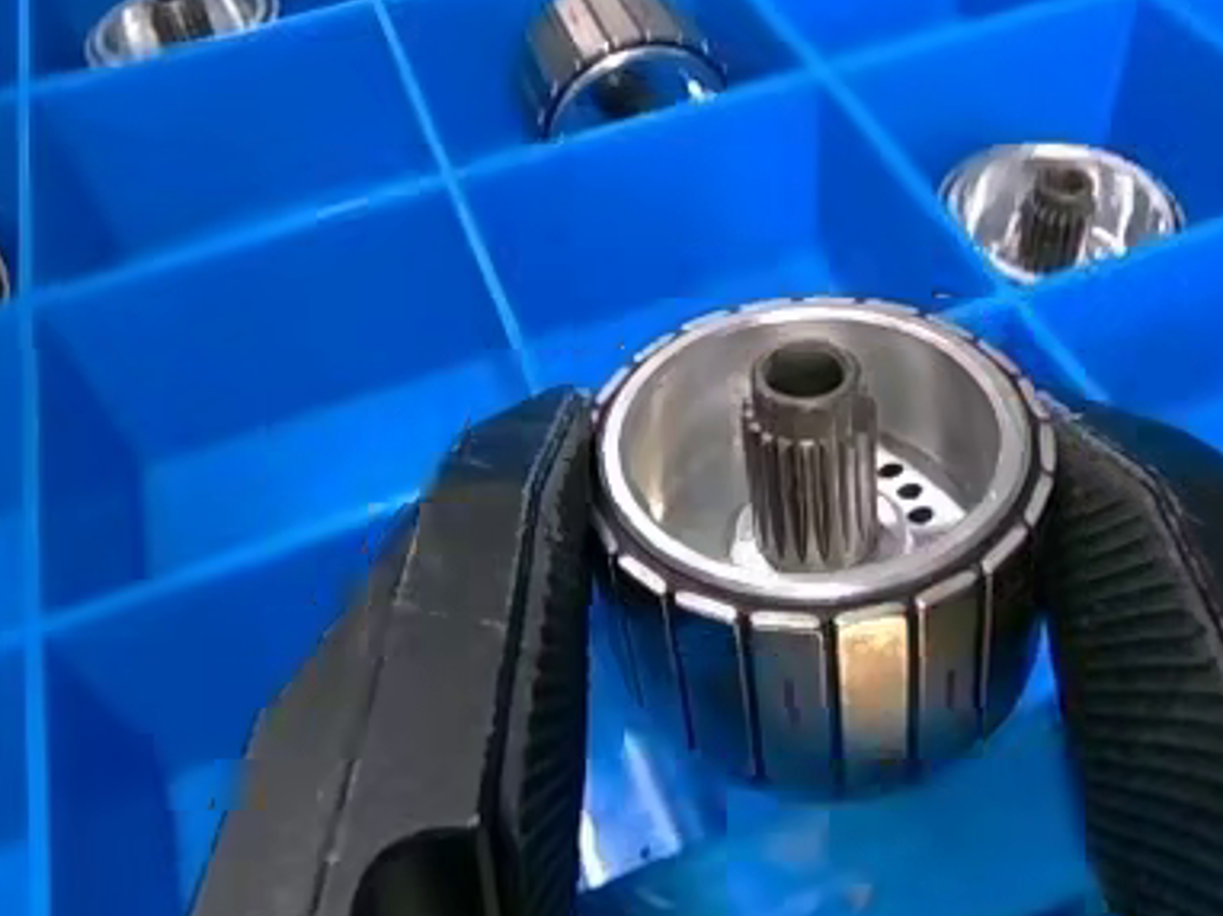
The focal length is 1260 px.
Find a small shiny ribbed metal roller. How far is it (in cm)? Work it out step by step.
Location: (821, 466)
Edges: (824, 299), (824, 792)
Apparent size = 792 − 299 = 493 px
Real size ≈ 3.6 cm
Depth = focal length × real size / apparent size = 1260 × 3.6 / 493 = 9.2 cm
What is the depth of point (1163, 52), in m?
0.19
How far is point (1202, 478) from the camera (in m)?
0.08
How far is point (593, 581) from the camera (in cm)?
8.7
